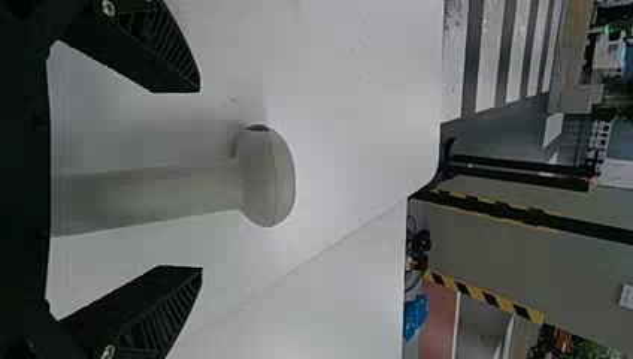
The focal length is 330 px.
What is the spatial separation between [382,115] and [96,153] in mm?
309

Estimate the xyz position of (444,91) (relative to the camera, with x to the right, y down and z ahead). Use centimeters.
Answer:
(86.6, -60.8, 228.5)

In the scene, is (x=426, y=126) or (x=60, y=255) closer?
(x=60, y=255)

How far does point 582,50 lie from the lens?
593.9 centimetres

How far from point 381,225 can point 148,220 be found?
0.407 m

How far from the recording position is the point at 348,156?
14.56 inches

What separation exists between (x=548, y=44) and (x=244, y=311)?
5680mm

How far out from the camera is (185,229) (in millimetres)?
240

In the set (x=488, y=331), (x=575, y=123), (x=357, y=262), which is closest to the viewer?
(x=357, y=262)

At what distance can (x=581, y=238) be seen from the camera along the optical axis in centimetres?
178.2

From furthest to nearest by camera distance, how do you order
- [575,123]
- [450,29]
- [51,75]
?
[575,123] > [450,29] > [51,75]

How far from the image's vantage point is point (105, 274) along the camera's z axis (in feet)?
0.672

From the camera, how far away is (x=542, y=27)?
4.113 meters

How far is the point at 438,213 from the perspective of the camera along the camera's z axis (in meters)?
2.328

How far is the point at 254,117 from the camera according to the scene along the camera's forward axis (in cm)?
26.8

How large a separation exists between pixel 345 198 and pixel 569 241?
202.3 cm

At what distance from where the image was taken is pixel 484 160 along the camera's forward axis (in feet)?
7.919

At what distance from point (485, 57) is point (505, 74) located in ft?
2.187

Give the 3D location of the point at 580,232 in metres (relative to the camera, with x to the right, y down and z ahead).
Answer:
(0.904, 0.191, 1.124)

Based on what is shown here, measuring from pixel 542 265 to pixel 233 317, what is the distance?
7.103ft

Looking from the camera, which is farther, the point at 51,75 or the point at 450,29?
the point at 450,29

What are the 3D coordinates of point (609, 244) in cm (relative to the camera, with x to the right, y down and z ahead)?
(152.8, 35.2, 170.5)

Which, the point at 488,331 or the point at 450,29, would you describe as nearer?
the point at 450,29
